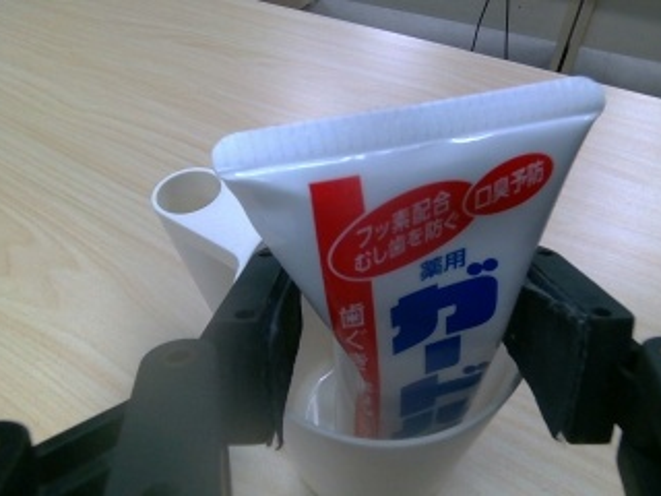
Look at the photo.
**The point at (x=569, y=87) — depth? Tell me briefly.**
The point at (x=569, y=87) has a depth from the camera of 5.9 cm.

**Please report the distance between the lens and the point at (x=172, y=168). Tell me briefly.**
The camera is separated from the point at (x=172, y=168) by 30.8 cm.

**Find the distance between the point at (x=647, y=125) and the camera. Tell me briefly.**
Relative to the camera, the point at (x=647, y=125) sits at a depth of 31.1 cm.

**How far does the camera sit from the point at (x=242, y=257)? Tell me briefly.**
The range from the camera to the point at (x=242, y=257) is 11.1 cm.

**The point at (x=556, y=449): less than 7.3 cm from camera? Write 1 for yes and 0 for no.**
0

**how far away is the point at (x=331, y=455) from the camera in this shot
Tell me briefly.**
The point at (x=331, y=455) lies at roughly 8.3 cm from the camera.

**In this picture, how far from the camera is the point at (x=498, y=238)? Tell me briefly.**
Relative to the camera, the point at (x=498, y=238) sits at a depth of 6.2 cm.

